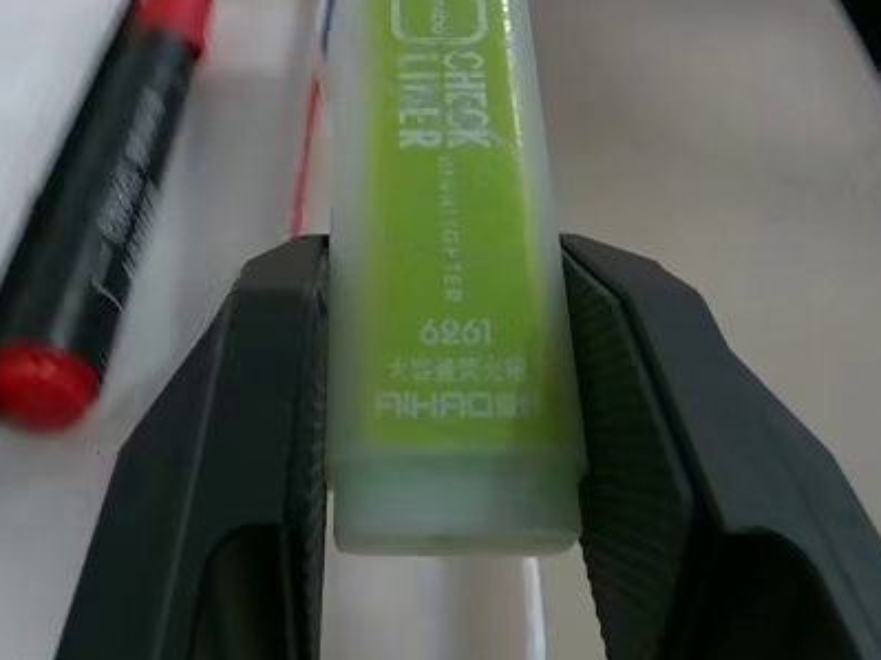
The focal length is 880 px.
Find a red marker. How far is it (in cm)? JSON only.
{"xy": [45, 371], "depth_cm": 14.2}
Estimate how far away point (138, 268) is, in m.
0.171
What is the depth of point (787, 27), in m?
0.244
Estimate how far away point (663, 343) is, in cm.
7.1
